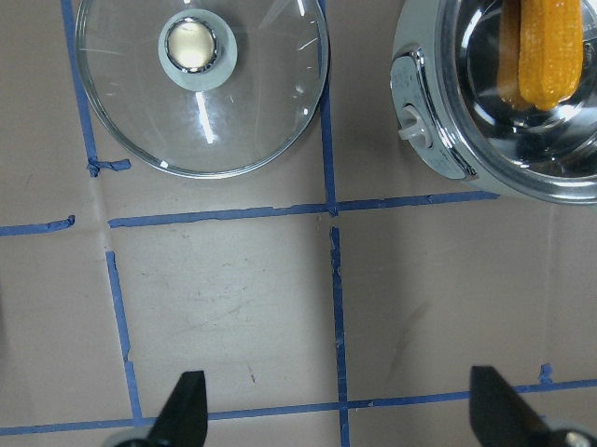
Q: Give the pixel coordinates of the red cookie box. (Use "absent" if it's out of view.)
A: absent
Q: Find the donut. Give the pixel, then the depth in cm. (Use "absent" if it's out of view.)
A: absent
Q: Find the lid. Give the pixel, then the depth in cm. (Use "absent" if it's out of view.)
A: 251,121, 43.6 centimetres
